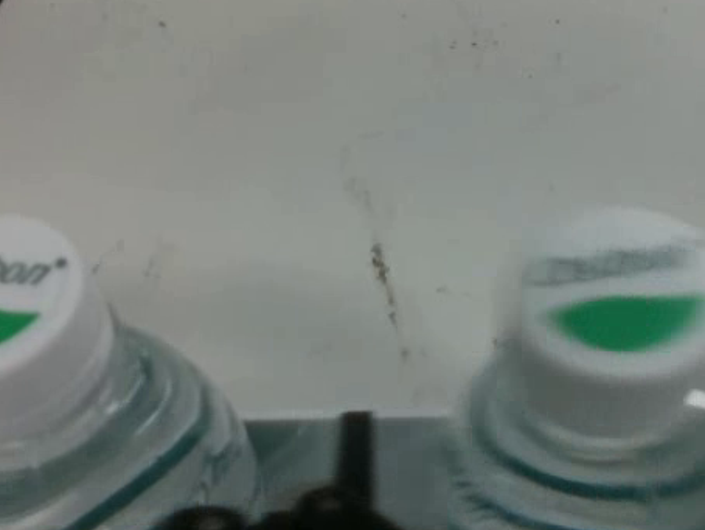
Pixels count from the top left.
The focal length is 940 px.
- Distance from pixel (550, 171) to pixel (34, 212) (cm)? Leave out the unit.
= 21.8
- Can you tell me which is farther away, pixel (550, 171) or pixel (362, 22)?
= pixel (362, 22)
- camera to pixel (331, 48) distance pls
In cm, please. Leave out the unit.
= 45.3
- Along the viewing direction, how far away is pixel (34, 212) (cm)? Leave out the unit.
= 40.4
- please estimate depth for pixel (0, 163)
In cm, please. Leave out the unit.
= 42.3
